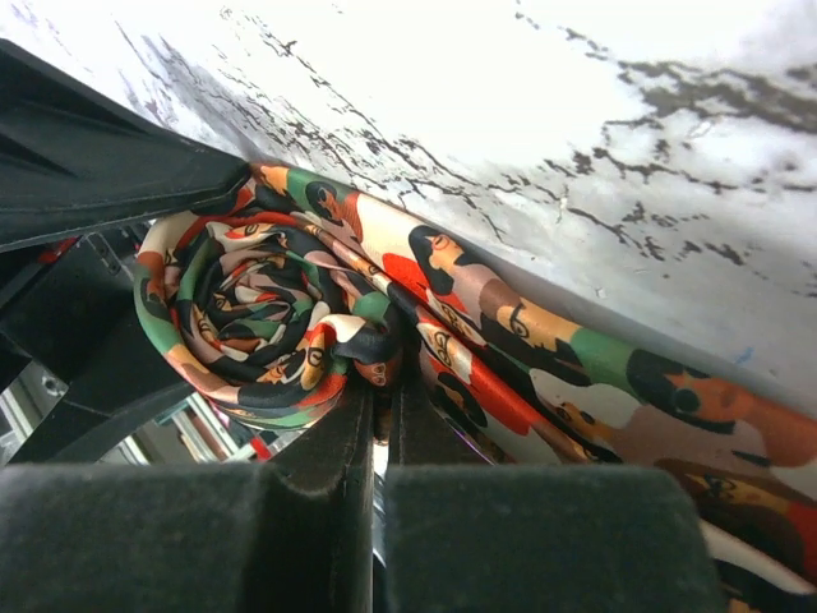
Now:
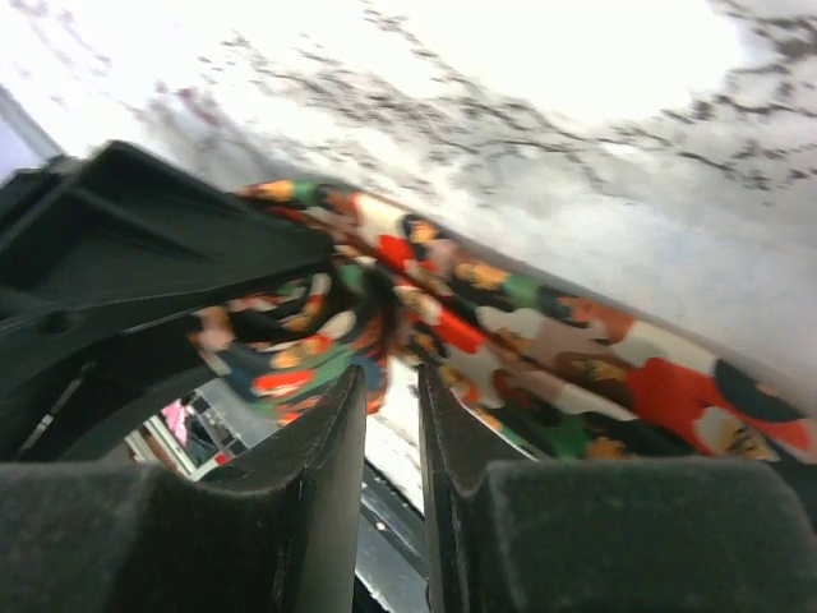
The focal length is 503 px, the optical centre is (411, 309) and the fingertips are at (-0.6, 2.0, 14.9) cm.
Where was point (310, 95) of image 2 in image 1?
[239, 117]
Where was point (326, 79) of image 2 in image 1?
[249, 102]
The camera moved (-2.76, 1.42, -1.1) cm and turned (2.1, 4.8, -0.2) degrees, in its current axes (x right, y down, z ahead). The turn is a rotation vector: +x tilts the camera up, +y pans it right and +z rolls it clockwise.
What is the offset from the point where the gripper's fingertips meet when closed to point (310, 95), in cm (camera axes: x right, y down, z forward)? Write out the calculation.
Match in image 1: (239, 117)
Lens distortion: small
Without the rotation = (239, 117) rotated by (-2.1, -4.8, 0.2) degrees = (194, 131)
Parallax in x = 194 - 310 = -116 px
Pixels from centre = 194 - 411 = -217 px
Depth = (focal length · move right - pixels from centre · move ahead) / parallax = (503 · (-2.76) - (-217) · (-1.1)) / (-116) = (-1388.28 - 238.7) / (-116) = -1626.98 / (-116) = 14.0 cm
Right of the camera = (x - centre x) · depth / focal length = (310 - 411) · 14.0 / 503 = -2.8 cm
Down from the camera = (y - centre y) · depth / focal length = (95 - 309) · 14.0 / 503 = -6.0 cm
From the fingertips = (right, down, depth) - fingertips = (-2.8, -6.0, 14.0) - (-0.6, 2.0, 14.9) = (-2.2, -8.0, -0.9) cm
Between the fingers? no
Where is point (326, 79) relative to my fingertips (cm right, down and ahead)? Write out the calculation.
Match in image 1: (249, 102)
Lens distortion: small
Without the rotation = (249, 102) rotated by (-2.1, -4.8, 0.2) degrees = (205, 117)
Parallax in x = 205 - 326 = -121 px
Pixels from centre = 205 - 411 = -206 px
Depth = (focal length · move right - pixels from centre · move ahead) / parallax = (503 · (-2.76) - (-206) · (-1.1)) / (-121) = (-1388.28 - 226.6) / (-121) = -1614.88 / (-121) = 13.3 cm
Right of the camera = (x - centre x) · depth / focal length = (326 - 411) · 13.3 / 503 = -2.2 cm
Down from the camera = (y - centre y) · depth / focal length = (79 - 309) · 13.3 / 503 = -6.1 cm
From the fingertips = (right, down, depth) - fingertips = (-2.2, -6.1, 13.3) - (-0.6, 2.0, 14.9) = (-1.6, -8.1, -1.6) cm
Between the fingers? no
